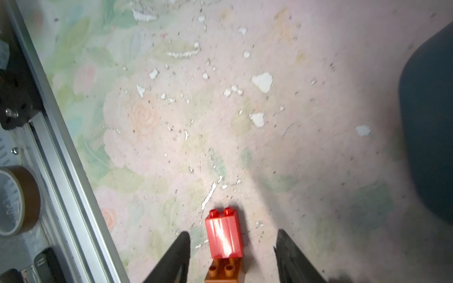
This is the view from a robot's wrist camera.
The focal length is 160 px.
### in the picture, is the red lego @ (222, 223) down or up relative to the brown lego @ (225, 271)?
up

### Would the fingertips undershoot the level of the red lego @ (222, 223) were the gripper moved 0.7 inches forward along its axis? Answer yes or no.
Yes

